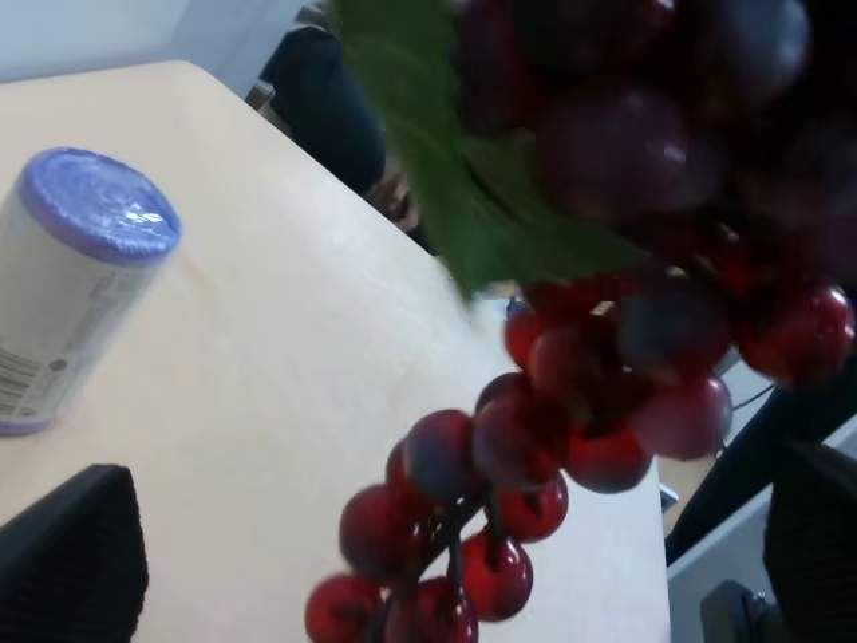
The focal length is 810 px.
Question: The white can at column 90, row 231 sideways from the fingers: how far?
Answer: 4.9 in left

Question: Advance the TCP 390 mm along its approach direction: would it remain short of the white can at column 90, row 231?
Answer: no

